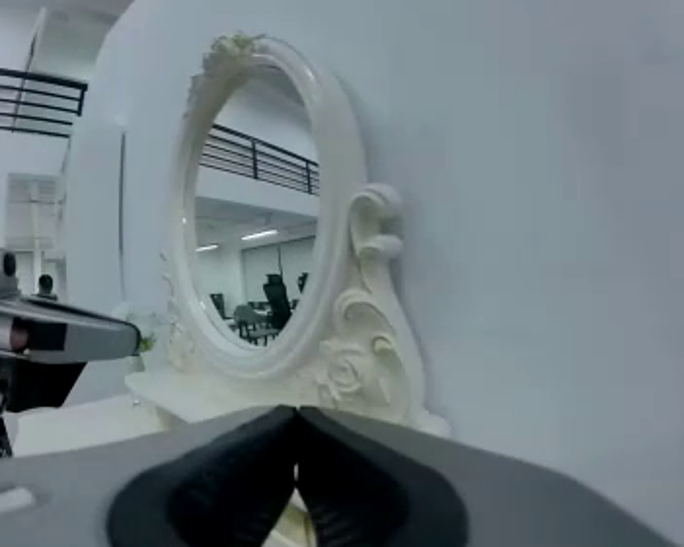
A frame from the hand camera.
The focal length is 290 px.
(1) farther from camera: the point at [250, 115] or the point at [373, 452]?
Solution: Of the point at [250, 115] and the point at [373, 452], the one farther from the camera is the point at [250, 115].
(2) camera distance: the point at [320, 199] less than the point at [154, 306]?
Solution: Yes.
(3) Work out how far the point at [490, 271] is from the camera's viewpoint.
Solution: From where the picture was taken, the point at [490, 271] is about 33.3 cm away.
(4) How far away does the point at [542, 401] sit from the point where this was shot?
Solution: The point at [542, 401] lies at roughly 29.6 cm from the camera.
(5) What's the distance between the point at [154, 306] and the point at [490, 271]?
Solution: From the point at [154, 306] to the point at [490, 271] it is 82.0 cm.
